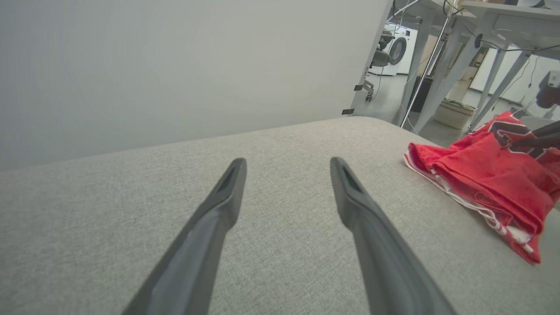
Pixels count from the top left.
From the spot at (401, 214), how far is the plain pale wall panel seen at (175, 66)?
19.1 inches.
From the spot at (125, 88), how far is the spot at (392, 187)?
20.2 inches.
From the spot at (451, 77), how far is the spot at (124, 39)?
51.0 inches.
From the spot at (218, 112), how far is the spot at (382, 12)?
23.0 inches.
